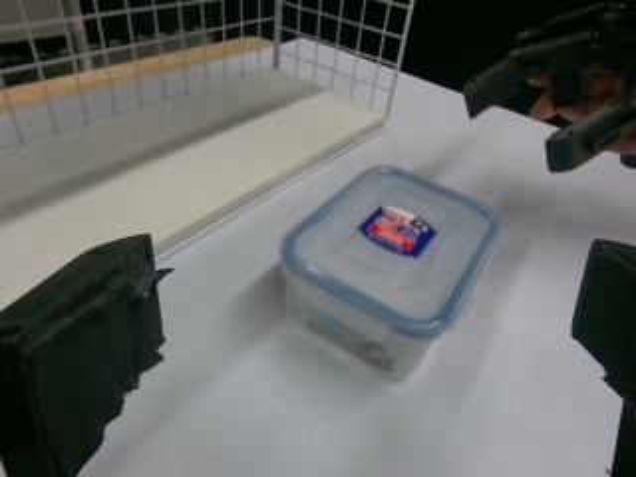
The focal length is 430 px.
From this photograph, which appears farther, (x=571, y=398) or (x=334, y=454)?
(x=571, y=398)

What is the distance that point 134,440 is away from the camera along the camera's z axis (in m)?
0.19

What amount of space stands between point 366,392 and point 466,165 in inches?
10.59

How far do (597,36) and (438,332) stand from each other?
0.709ft

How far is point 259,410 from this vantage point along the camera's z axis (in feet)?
0.67

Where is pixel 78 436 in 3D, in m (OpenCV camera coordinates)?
(-0.036, 0.030, 0.066)

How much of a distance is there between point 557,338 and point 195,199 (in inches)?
9.82

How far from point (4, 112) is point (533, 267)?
449 millimetres

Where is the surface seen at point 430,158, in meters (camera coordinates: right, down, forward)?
(0.108, -0.077, 0.413)

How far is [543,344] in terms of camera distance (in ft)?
0.83

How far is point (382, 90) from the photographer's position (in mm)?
529

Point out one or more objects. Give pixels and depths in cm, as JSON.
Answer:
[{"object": "container", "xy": [390, 263], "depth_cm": 21.7}]

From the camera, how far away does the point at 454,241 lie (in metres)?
0.24

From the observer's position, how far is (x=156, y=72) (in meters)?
0.48

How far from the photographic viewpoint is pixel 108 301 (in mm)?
73

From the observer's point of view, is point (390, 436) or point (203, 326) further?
point (203, 326)

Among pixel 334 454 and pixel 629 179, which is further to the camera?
pixel 629 179

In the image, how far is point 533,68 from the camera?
28.4 centimetres
